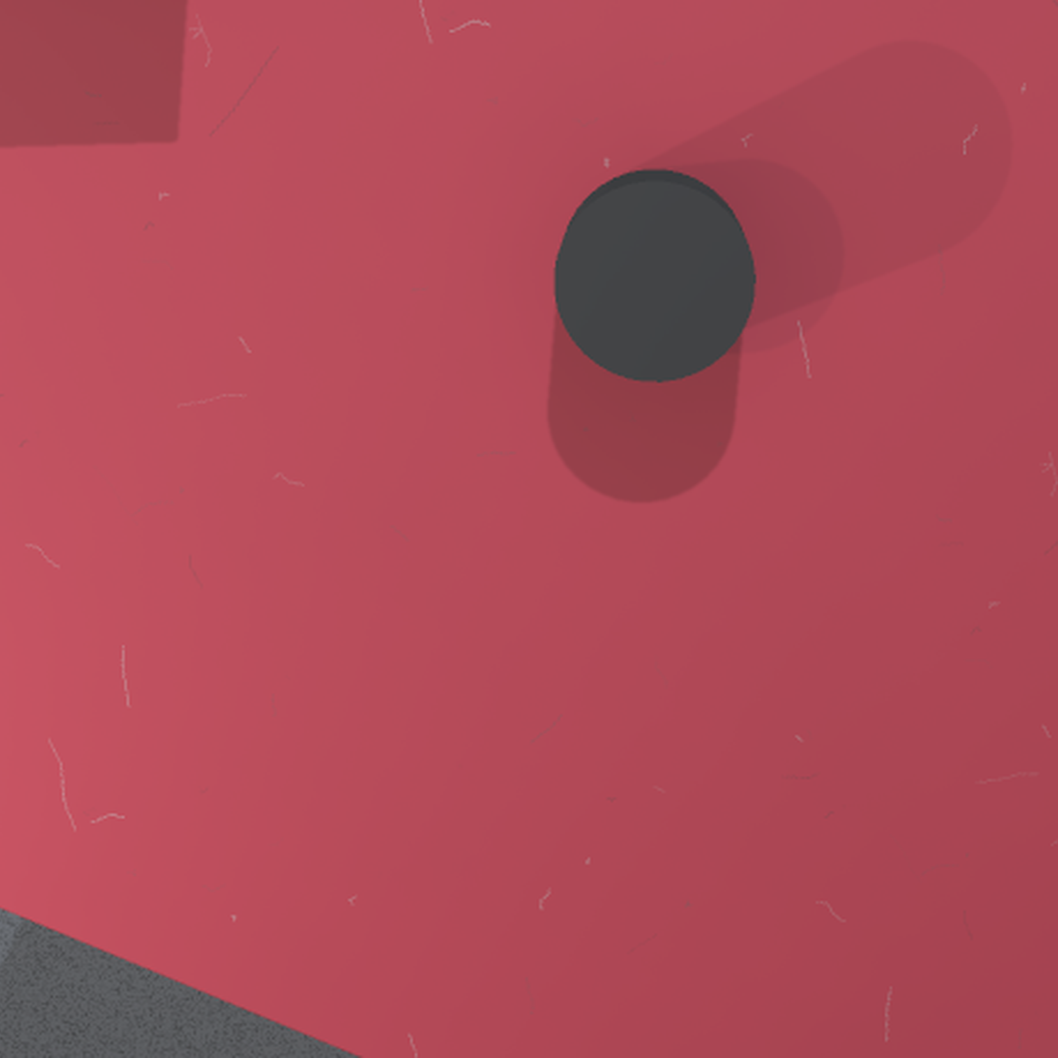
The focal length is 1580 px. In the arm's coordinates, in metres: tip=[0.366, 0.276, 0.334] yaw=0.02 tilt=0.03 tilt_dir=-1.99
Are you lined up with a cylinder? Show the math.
Cylinder: pixel (653, 275)
Spot straight below the gripper: (612, 277)
Error right in the image ~ 0.010 m
Error up in the image ~ 0.001 m
Image right, in the arm's axes = (cos(yaw), sin(yaw)) = (cos(0.02), sin(0.02)) = (1.000, 0.020)
Image up, in the arm's axes = (-sin(yaw), cos(yaw)) = (-0.020, 1.000)
Move = error right * image right + error up * image up = 0.010 * (1.000, 0.020) + 0.001 * (-0.020, 1.000) = (0.010, 0.001) m
New position = tip + move = (0.366, 0.276) + (0.010, 0.001) = (0.376, 0.277) m
Distance to move = sqrt(0.010**2 + 0.001**2) = 0.010 m
Lined up (within 0.02 m)? 0.010 < 0.02, so yes
